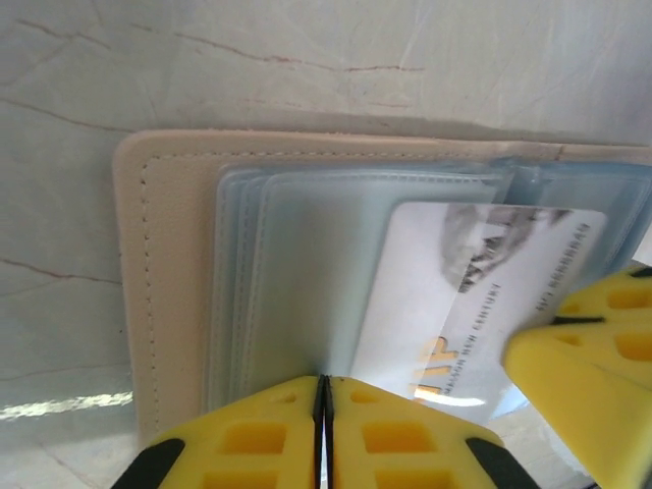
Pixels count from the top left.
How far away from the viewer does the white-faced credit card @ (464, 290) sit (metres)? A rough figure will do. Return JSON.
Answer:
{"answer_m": 0.10}
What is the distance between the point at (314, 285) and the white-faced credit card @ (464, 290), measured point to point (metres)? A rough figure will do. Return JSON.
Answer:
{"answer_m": 0.04}
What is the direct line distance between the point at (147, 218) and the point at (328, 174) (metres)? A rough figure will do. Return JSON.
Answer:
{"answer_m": 0.03}
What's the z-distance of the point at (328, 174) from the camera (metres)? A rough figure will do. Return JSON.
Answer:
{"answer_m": 0.07}
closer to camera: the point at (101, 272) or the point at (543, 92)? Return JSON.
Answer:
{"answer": "point at (101, 272)"}
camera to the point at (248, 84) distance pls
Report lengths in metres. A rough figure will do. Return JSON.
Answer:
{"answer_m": 0.06}
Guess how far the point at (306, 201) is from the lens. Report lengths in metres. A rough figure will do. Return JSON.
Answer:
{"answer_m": 0.07}
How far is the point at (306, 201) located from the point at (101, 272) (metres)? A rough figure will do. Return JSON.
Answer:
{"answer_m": 0.04}
